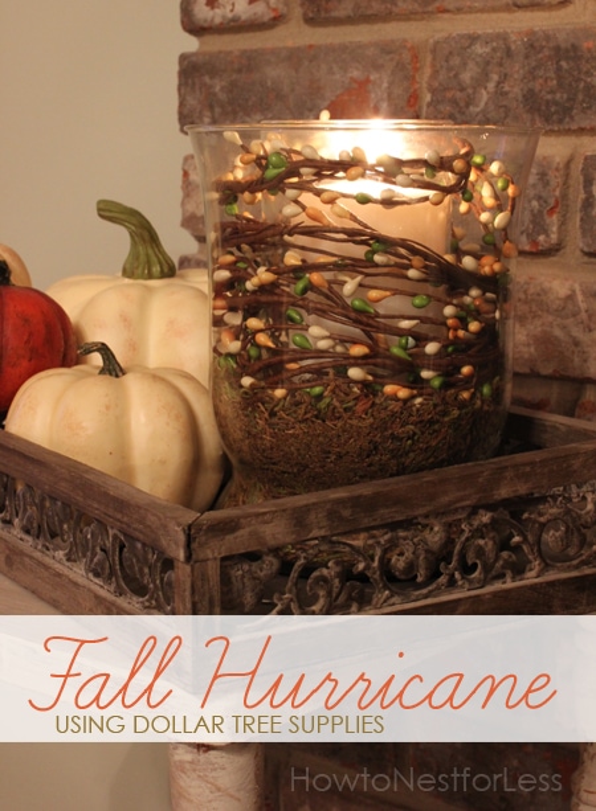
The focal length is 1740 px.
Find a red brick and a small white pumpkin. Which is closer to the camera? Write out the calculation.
Red brick: at (301, 82), depth ≈ 114.2 cm
Small white pumpkin: at (142, 303), depth ≈ 101.1 cm
Comparison: 101.1 < 114.2
Closer: small white pumpkin
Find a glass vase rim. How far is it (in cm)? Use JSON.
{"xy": [368, 126], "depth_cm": 83.5}
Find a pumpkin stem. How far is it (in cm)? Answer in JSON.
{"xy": [139, 242], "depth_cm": 105.5}
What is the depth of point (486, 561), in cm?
86.4
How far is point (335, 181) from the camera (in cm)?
84.1
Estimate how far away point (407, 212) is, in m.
0.84
